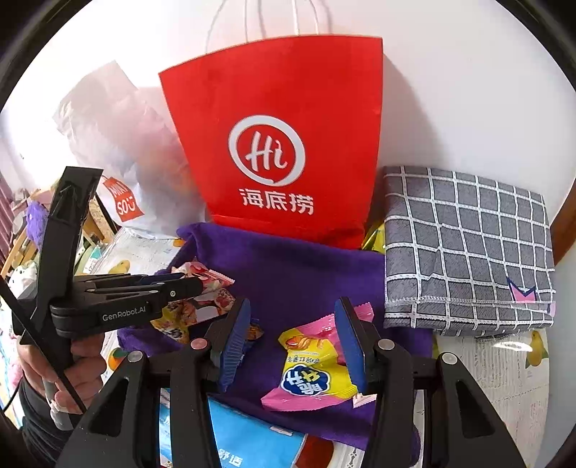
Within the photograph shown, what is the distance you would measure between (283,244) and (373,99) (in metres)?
0.20

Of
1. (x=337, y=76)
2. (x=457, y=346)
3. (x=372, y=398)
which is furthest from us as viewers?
(x=457, y=346)

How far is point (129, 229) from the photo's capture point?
0.37 meters

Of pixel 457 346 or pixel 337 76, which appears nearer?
pixel 337 76

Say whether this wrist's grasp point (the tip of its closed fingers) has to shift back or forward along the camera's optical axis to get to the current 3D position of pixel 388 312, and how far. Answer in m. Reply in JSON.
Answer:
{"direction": "forward", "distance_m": 0.080}

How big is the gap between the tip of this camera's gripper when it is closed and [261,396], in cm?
13.2

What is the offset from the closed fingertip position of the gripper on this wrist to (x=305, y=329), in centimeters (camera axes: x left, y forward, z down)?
(-1.2, 9.0, 5.2)

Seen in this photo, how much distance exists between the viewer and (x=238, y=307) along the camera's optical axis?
0.10m

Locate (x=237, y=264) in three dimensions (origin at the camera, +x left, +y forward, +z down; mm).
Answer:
(78, 307, 27)

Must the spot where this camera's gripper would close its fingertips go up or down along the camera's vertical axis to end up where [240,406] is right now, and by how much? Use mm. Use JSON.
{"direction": "down", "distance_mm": 108}

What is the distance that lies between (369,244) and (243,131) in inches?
8.11

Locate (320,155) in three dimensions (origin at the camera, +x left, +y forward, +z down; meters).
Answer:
(-0.027, 0.198, -0.085)

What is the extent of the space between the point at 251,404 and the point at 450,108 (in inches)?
16.23

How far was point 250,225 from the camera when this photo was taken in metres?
0.31

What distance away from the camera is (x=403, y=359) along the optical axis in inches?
2.54

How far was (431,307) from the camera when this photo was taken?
191mm

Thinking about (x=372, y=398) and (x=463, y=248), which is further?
(x=463, y=248)

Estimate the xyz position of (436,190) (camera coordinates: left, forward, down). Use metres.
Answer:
(-0.204, 0.260, -0.077)

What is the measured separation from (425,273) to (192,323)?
26.5 centimetres

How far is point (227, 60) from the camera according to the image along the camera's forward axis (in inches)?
5.50

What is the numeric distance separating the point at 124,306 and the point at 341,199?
219mm

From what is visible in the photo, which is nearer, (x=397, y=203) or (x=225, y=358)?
(x=225, y=358)

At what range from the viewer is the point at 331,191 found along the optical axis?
0.23 meters

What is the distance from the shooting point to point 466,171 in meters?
0.25

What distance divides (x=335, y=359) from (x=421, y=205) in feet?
0.74

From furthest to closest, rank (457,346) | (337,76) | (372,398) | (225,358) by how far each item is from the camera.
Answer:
1. (457,346)
2. (372,398)
3. (337,76)
4. (225,358)

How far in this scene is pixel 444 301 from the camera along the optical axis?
0.19 m
